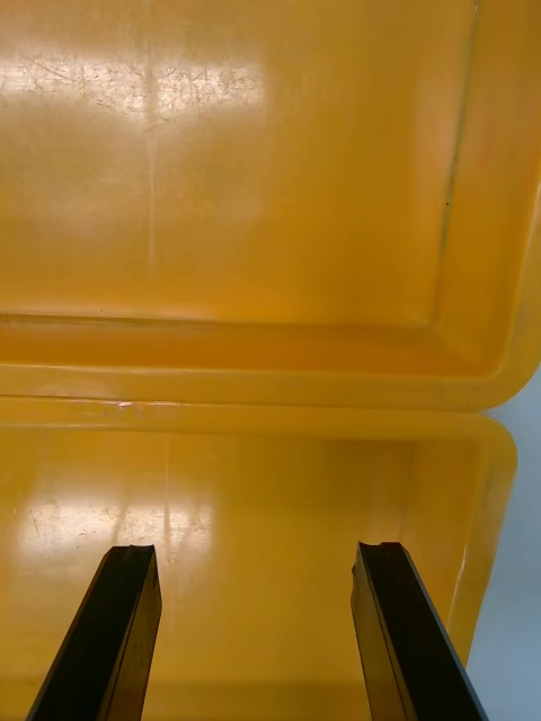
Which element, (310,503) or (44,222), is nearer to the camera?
(44,222)

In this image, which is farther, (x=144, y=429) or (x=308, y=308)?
(x=308, y=308)

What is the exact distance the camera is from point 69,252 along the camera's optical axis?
0.230 m

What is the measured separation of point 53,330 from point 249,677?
280mm

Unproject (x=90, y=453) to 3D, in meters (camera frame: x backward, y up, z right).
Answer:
(-0.262, -0.062, -0.100)

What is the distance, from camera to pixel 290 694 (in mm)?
318

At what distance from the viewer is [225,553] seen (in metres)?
0.284

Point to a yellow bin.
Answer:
[272,202]

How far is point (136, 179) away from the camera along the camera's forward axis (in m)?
0.221

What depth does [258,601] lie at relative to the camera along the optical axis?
0.968 ft

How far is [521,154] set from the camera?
171 mm

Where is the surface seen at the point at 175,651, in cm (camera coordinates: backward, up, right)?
(-30.7, -21.2, -5.9)

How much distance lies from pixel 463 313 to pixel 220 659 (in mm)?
285

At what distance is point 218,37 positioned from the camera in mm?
204

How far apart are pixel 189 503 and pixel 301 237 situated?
17.1cm

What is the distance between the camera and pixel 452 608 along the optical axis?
21.8 centimetres

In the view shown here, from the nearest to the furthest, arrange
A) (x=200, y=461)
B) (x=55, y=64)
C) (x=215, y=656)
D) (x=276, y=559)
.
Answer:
(x=55, y=64) → (x=200, y=461) → (x=276, y=559) → (x=215, y=656)
